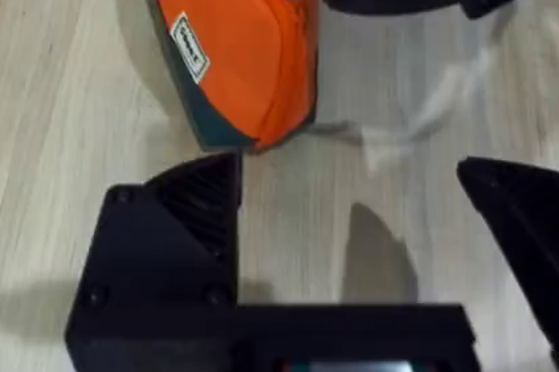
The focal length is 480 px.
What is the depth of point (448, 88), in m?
0.36
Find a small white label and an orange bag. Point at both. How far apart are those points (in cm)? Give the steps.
Small white label: at (196, 60), depth ≈ 27.3 cm
Orange bag: at (237, 29), depth ≈ 24.7 cm
Offset in the image plane ≈ 2.6 cm
Depth offset = 27.3 − 24.7 = 2.6 cm
Total distance = √(offset in the image plane² + depth offset²) = √(2.6² + 2.6²) = 3.7 cm
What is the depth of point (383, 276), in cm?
30.3
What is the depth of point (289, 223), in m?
0.30
